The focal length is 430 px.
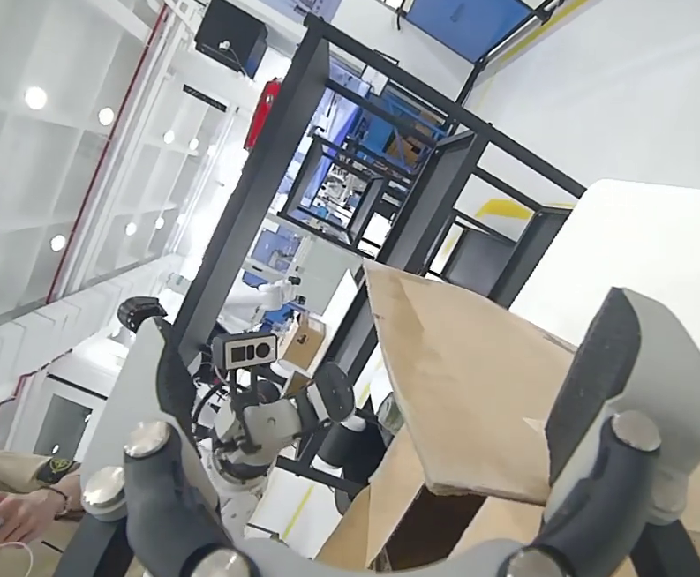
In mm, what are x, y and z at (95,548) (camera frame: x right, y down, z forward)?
(-45, 46, 79)

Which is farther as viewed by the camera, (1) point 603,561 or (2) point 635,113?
(2) point 635,113

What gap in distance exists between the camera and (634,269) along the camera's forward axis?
1.445ft

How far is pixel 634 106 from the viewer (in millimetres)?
1555

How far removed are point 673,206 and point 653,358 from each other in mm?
466

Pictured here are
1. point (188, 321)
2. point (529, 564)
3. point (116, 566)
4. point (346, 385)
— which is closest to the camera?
point (529, 564)

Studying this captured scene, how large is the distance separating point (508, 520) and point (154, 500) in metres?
0.206

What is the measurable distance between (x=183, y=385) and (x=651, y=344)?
0.332 ft

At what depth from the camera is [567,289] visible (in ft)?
1.780

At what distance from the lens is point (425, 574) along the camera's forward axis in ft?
0.203

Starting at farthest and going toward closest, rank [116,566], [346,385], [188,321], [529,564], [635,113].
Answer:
1. [635,113]
2. [188,321]
3. [346,385]
4. [116,566]
5. [529,564]

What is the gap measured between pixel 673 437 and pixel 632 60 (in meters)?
2.284

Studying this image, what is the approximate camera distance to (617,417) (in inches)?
2.79

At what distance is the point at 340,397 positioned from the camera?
16.59 inches

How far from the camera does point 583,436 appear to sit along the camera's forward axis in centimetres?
7.8

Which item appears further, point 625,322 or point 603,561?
point 625,322

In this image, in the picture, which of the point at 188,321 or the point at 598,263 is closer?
the point at 598,263

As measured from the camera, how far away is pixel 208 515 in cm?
7.5

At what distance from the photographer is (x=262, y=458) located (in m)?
0.453

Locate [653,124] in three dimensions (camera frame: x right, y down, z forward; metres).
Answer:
(1.110, -0.595, 1.404)

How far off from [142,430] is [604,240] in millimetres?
565

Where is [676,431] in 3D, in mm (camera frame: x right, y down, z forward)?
(59, 27, 71)
